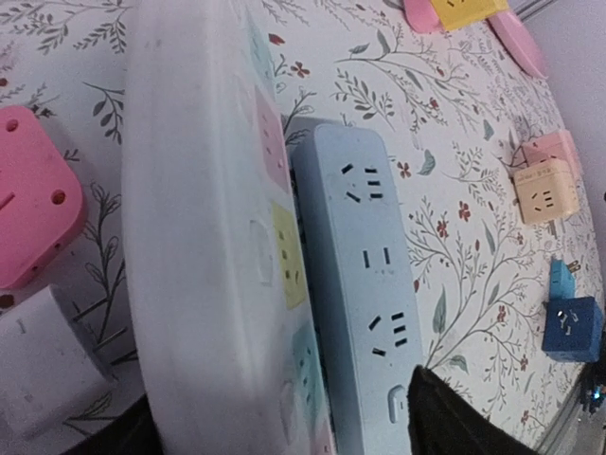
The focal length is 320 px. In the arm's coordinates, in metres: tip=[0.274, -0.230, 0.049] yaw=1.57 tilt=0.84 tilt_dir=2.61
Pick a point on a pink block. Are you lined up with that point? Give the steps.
Pink block: at (43, 210)
Going straight down, the gripper lands at: (252, 363)
Offset right in the picture ≈ -0.090 m
Offset up in the picture ≈ 0.055 m
Picture right, in the arm's axes = (cos(yaw), sin(yaw)) = (cos(1.57), sin(1.57)) = (0.001, 1.000)
Picture up, in the arm's axes = (-sin(yaw), cos(yaw)) = (-1.000, 0.001)
Move = offset right * picture right + offset up * picture up = -0.090 * (0.001, 1.000) + 0.055 * (-1.000, 0.001) = (-0.055, -0.090) m
New position = tip + move = (0.274, -0.230) + (-0.055, -0.090) = (0.219, -0.320) m
Length of the move = sqrt((-0.055)^2 + (-0.090)^2) = 0.105 m
Lined up (within 0.02 m)? 0.105 >= 0.02, so no
